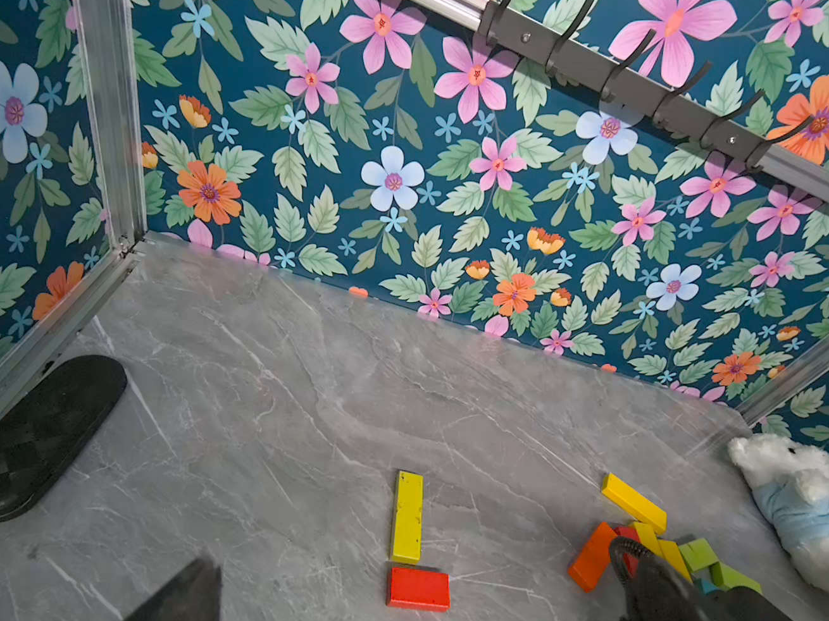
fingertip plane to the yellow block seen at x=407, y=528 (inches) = 9.7
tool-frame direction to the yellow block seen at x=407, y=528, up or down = down
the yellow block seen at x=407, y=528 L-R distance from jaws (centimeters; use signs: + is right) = -2.9
